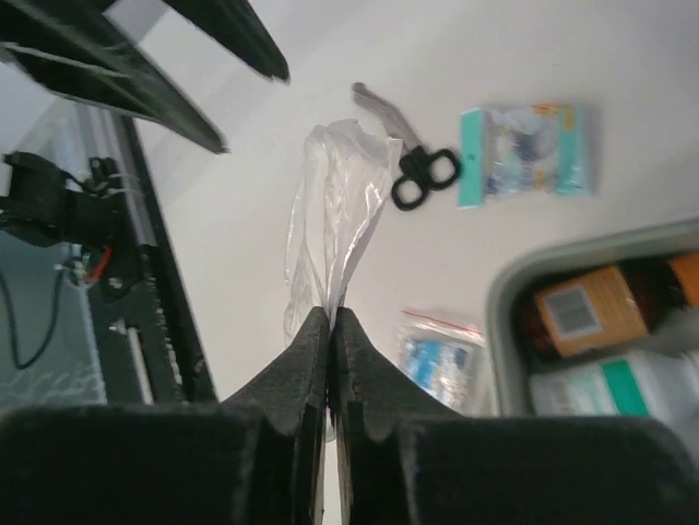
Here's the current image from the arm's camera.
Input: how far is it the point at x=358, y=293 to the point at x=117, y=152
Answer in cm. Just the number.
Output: 42.8
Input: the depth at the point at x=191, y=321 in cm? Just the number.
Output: 50.3
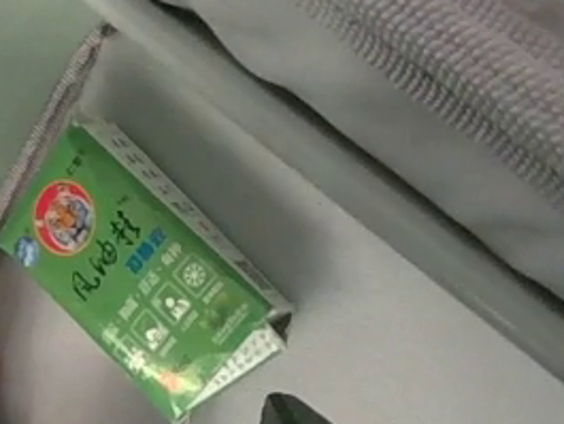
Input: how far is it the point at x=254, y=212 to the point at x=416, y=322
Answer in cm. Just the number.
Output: 3.9
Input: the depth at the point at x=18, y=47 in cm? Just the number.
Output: 17.8
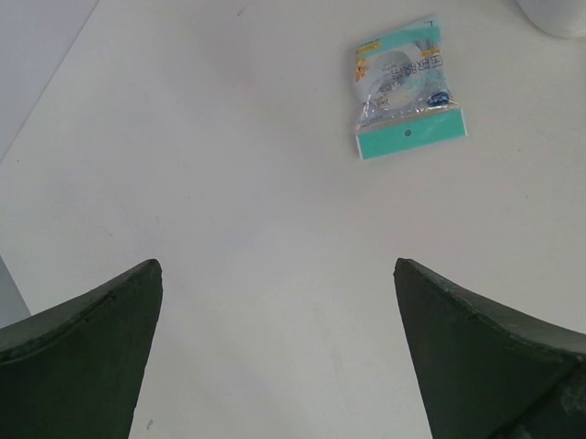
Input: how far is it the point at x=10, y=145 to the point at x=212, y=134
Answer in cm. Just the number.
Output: 32.8
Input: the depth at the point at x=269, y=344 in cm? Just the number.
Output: 35.4
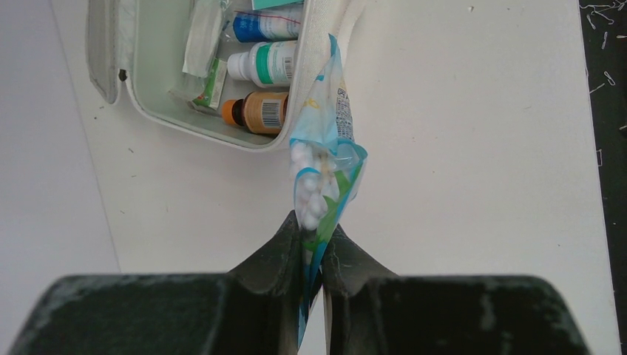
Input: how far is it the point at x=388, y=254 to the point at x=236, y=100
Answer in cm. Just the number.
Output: 23.4
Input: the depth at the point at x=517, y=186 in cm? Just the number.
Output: 27.4
